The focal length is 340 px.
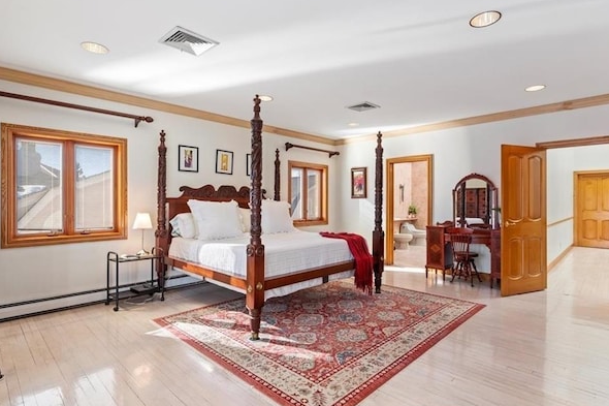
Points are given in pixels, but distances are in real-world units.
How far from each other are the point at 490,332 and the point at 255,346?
222cm

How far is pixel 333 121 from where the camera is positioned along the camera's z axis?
571 centimetres

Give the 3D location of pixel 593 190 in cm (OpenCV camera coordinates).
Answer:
(740, -32, 854)

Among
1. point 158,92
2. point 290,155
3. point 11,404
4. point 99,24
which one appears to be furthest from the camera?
point 290,155

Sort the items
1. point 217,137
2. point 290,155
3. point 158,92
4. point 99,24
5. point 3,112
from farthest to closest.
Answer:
1. point 290,155
2. point 217,137
3. point 158,92
4. point 3,112
5. point 99,24

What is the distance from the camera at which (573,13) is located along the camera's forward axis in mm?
2392

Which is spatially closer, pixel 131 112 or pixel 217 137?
pixel 131 112

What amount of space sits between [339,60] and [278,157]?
3104mm

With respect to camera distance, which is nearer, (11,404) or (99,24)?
(11,404)

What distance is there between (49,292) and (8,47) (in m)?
2.51

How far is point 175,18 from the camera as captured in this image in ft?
8.29

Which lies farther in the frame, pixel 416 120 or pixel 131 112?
pixel 416 120

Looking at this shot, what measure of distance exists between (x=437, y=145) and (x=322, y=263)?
3.37 metres

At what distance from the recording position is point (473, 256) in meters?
5.24

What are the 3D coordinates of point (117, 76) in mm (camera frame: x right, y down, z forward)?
(-2083, -1402, 3797)

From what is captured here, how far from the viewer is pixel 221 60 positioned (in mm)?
3285

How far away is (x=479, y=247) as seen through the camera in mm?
5332

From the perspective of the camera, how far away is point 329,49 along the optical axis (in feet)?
9.87

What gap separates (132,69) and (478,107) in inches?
177

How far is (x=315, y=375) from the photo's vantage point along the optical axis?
7.91 ft

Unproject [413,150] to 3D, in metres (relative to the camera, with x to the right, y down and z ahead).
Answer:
(1.99, -0.96, 6.14)

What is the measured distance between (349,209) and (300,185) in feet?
3.99

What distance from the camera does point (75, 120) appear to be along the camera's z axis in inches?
157
